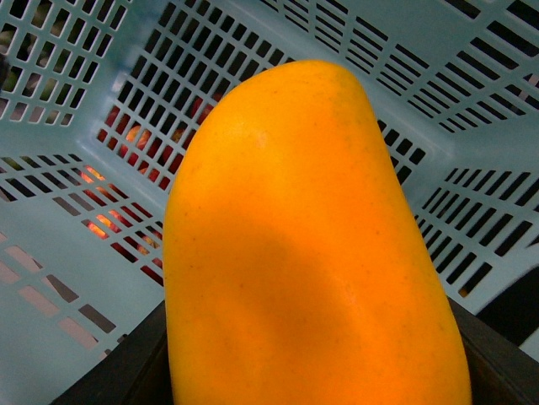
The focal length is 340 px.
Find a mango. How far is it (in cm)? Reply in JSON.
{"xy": [306, 297], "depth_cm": 6.2}
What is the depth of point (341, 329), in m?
0.060
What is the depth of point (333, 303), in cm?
6.1
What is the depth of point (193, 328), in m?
0.066
